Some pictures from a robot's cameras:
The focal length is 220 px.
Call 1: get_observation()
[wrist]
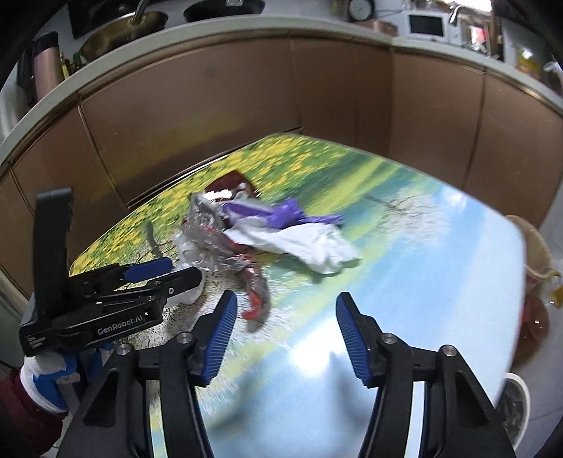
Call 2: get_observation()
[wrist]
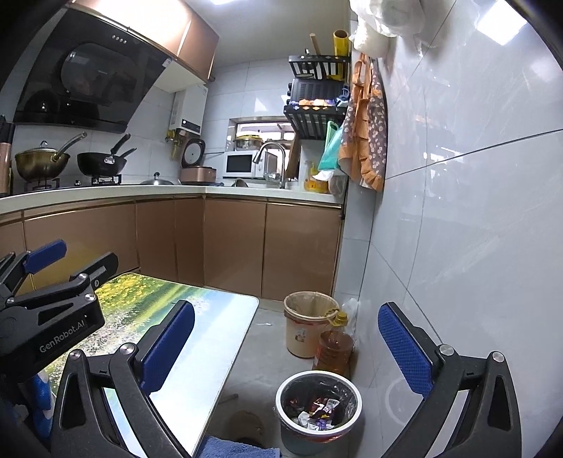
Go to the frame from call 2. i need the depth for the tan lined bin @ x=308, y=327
~927 mm

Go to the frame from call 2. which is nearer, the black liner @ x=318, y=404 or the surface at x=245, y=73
the black liner @ x=318, y=404

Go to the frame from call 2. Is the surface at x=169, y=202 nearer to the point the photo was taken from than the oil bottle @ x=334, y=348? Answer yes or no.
no

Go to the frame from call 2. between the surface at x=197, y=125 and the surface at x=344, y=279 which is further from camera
the surface at x=197, y=125

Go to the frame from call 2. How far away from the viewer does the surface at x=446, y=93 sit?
~262 mm

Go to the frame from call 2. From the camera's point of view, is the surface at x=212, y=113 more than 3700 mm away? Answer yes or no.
no

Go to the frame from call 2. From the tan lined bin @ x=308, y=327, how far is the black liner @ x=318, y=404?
~409 mm

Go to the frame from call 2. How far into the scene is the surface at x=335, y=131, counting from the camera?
~1084 mm

